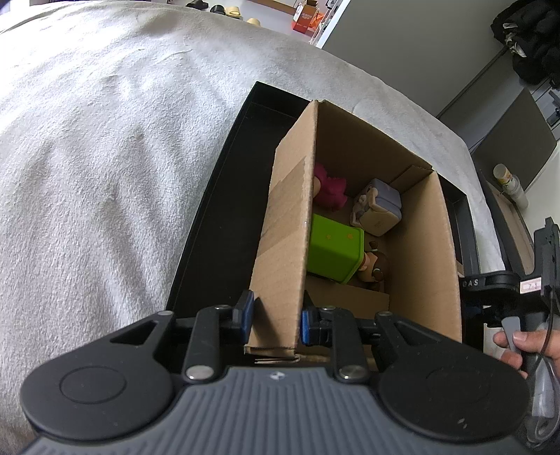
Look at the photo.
The point at [141, 260] lies at roughly 184 mm from the camera.
The point at [294, 28] lies at roughly 1579 mm from the camera.
The point at [128, 410] sits 42 mm from the camera.
The point at [118, 410] is at a depth of 41 mm.
